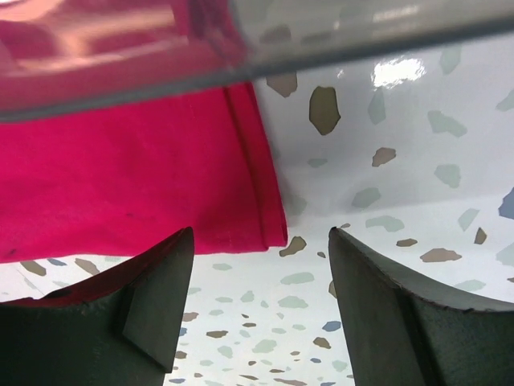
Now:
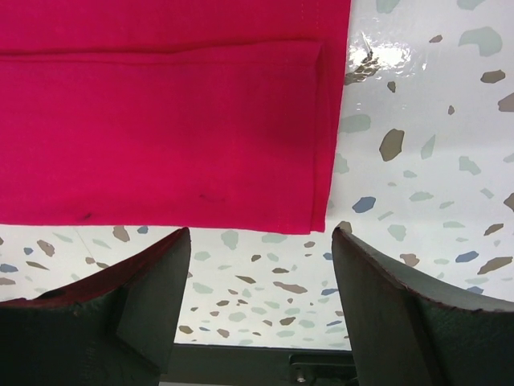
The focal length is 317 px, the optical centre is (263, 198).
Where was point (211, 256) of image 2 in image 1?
[214, 363]
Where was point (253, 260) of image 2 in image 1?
[250, 364]
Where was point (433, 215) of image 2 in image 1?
hidden
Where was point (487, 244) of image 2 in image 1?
hidden
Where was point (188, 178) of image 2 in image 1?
hidden
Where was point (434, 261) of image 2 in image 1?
hidden
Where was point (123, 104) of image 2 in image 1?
hidden
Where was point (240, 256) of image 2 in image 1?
[238, 362]
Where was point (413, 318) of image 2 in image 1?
on the gripper
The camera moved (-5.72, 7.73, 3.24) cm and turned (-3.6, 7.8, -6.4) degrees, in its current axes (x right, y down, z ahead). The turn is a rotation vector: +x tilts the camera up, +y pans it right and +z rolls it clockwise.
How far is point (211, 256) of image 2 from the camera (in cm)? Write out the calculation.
In image 1: (214, 363)
Lens distortion: small
Corrected for the turn = (214, 363) rotated by (3.6, -7.8, 6.4) degrees = (153, 335)
Shift in y = 335 - 256 = 79 px
Pixels from centre = 335 - 198 = 137 px
Depth = (focal length * move down - pixels from centre * move ahead) / shift = (317 * 7.73 - 137 * 3.24) / 79 = (2450.41 - 443.88) / 79 = 2006.53 / 79 = 25.4 cm
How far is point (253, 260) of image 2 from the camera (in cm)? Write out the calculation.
In image 1: (250, 364)
Lens distortion: small
Corrected for the turn = (250, 364) rotated by (3.6, -7.8, 6.4) degrees = (190, 337)
Shift in y = 337 - 260 = 77 px
Pixels from centre = 337 - 198 = 139 px
Depth = (focal length * move down - pixels from centre * move ahead) / shift = (317 * 7.73 - 139 * 3.24) / 77 = (2450.41 - 450.36) / 77 = 2000.05 / 77 = 26.0 cm
